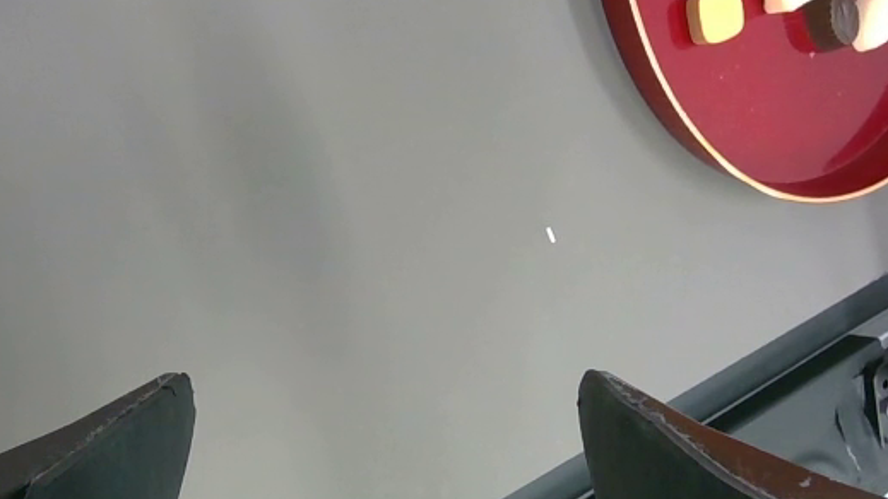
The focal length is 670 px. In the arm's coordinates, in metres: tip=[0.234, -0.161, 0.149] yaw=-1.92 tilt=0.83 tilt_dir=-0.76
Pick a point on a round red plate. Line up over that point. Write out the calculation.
Round red plate: at (818, 127)
Spot straight below the gripper: (256, 313)
Offset right in the picture: about 0.327 m
Offset up in the picture: about 0.089 m
Picture right, in the arm's axes = (cos(yaw), sin(yaw)) = (cos(-1.92), sin(-1.92)) = (-0.342, -0.940)
Picture up, in the arm's axes = (-sin(yaw), cos(yaw)) = (0.940, -0.342)
Move = offset right * picture right + offset up * picture up = 0.327 * (-0.342, -0.940) + 0.089 * (0.940, -0.342) = (-0.028, -0.338) m
Target = tip + move = (0.234, -0.161) + (-0.028, -0.338) = (0.206, -0.499) m
Distance to move = sqrt((-0.028)^2 + (-0.338)^2) = 0.339 m
Lined up to begin with (within 0.02 m)? 0.339 >= 0.02, so no
